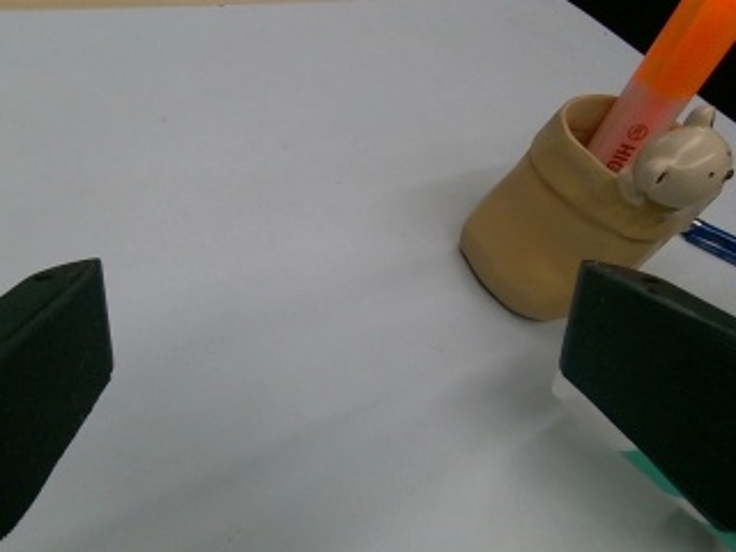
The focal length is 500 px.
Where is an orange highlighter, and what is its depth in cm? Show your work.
Pixel: (658, 79)
Endpoints: (647, 55), (695, 90)
Size in the image = √((695 − 647)² + (90 − 55)²) = 59 px
Actual size ≈ 2.4 cm
Distance from the camera = focal length × actual size / size in the image = 500 × 2.4 / 59 = 20.3 cm
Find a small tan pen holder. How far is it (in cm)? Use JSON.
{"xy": [562, 219], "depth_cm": 19.8}
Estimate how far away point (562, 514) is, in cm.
17.9
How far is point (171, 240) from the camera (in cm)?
21.2
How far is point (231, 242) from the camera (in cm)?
21.9
